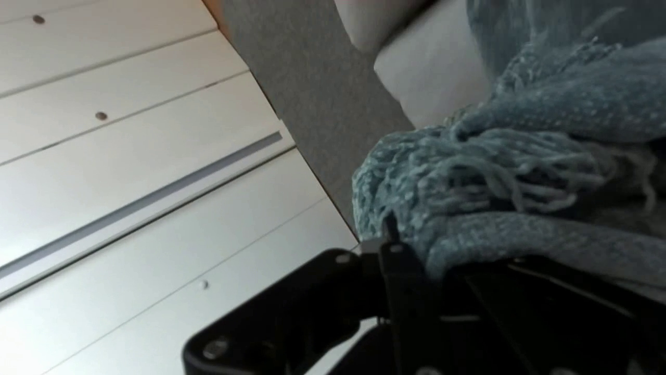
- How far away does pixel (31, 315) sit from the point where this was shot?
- I'd estimate 1.813 meters.
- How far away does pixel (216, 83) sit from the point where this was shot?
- I'd estimate 2.492 meters.
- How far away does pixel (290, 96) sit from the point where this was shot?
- I'd estimate 1.274 meters.
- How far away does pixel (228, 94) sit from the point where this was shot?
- I'd estimate 2.500 meters.
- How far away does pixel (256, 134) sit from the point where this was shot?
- I'd estimate 2.491 meters.
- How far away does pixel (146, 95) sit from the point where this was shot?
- I'd estimate 2.279 meters.
